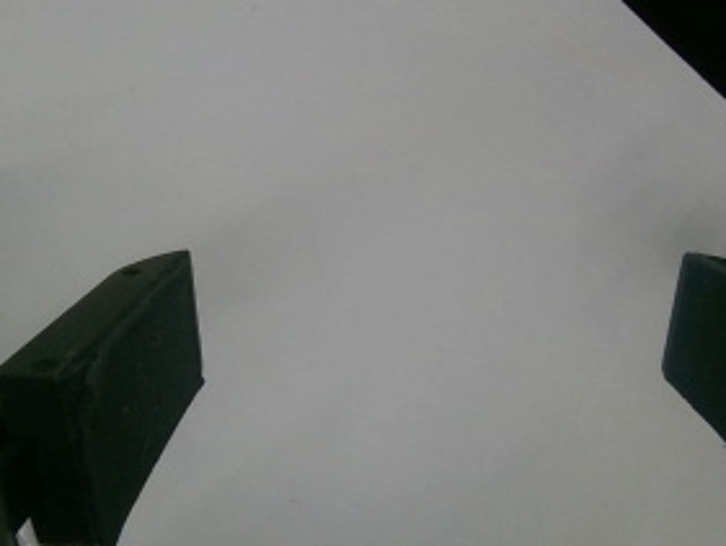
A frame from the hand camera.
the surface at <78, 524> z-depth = 0.068 metres
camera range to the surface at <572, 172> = 0.364 metres
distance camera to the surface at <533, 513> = 0.239 metres
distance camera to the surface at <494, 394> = 0.261 metres
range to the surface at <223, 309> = 0.233 metres
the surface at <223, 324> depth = 0.229 metres
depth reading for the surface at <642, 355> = 0.309 metres
